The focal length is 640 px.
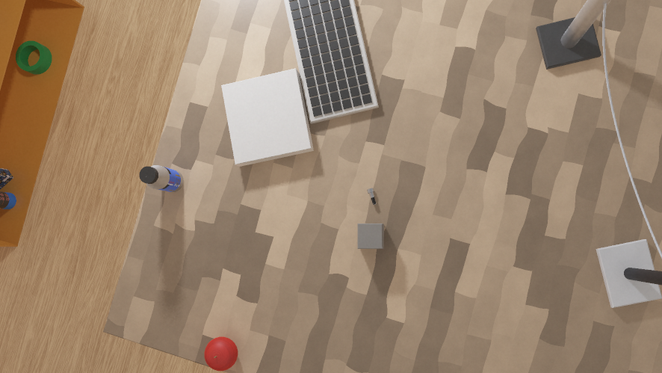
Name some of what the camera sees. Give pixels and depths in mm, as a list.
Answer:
- block [370,235]: 1131 mm
- box [267,117]: 1188 mm
- bottle [161,178]: 1140 mm

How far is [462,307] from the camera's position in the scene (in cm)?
114.3

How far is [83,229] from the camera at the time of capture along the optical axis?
88.66 inches

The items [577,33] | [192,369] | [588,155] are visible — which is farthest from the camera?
[192,369]

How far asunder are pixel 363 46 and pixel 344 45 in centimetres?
3.5

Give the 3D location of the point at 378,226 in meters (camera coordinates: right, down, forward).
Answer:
(0.083, 0.070, 1.131)

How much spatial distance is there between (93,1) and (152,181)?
4.847 ft

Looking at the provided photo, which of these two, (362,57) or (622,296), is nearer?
(622,296)

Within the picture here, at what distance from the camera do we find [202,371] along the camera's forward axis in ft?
7.056

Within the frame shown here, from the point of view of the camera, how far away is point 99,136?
227.4 cm

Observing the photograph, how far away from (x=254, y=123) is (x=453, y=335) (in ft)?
1.725

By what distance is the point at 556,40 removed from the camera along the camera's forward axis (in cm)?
114.6

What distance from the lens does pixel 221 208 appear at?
3.997ft

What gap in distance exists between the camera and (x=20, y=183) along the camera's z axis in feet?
7.522

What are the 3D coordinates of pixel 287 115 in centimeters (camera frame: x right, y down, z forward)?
(-8.0, -13.1, 118.3)

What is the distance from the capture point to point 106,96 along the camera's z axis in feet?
7.492

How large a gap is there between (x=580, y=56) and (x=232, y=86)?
0.631 m
